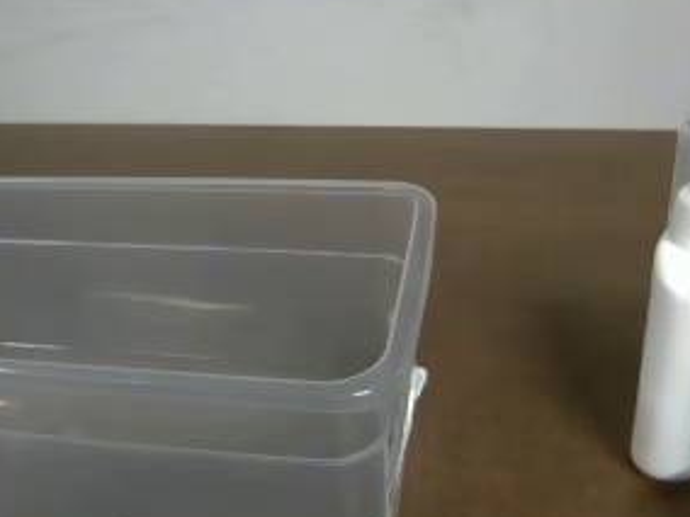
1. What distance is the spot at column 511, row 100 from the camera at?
24.3in
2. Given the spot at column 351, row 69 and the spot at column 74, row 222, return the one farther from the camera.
the spot at column 351, row 69
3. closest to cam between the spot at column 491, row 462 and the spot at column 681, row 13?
the spot at column 491, row 462
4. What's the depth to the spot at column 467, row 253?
18.3in
